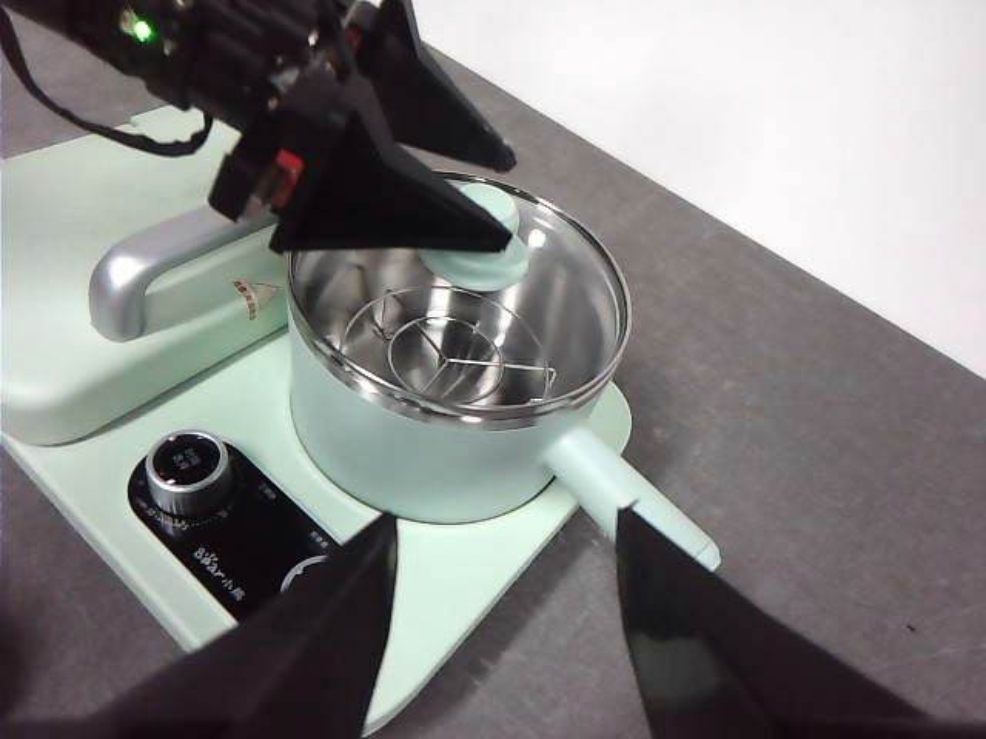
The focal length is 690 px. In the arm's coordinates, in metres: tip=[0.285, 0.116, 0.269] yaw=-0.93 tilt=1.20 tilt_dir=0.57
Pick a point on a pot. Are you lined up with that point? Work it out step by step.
Pot: at (450, 370)
Going straight down, the gripper lands: below the image
Gap right in the image ≈ -0.001 m
Gap up in the image ≈ 0.191 m
Image right, in the arm's axes = (cos(yaw), sin(yaw)) = (cos(-0.93), sin(-0.93)) = (0.598, -0.802)
Image up, in the arm's axes = (-sin(yaw), cos(yaw)) = (0.802, 0.598)
Move = gap right × image right + gap up × image up = -0.001 × (0.598, -0.802) + 0.191 × (0.802, 0.598) = (0.153, 0.115) m
New position = tip + move = (0.285, 0.116) + (0.153, 0.115) = (0.438, 0.231) m
Distance to move = √(0.153² + 0.115²) = 0.191 m
Lined up (within 0.02 m)? 0.191 ≥ 0.02, so no
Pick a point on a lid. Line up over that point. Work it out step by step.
Lid: at (433, 345)
Going straight down, the gripper lands: below the image
Gap right in the image ≈ -0.012 m
Gap up in the image ≈ 0.203 m
Image right, in the arm's axes = (cos(yaw), sin(yaw)) = (cos(-0.93), sin(-0.93)) = (0.598, -0.802)
Image up, in the arm's axes = (-sin(yaw), cos(yaw)) = (0.802, 0.598)
Move = gap right × image right + gap up × image up = -0.012 × (0.598, -0.802) + 0.203 × (0.802, 0.598) = (0.156, 0.131) m
New position = tip + move = (0.285, 0.116) + (0.156, 0.131) = (0.441, 0.247) m
Distance to move = √(0.156² + 0.131²) = 0.204 m
Lined up to begin with (within 0.02 m)? 0.204 ≥ 0.02, so no
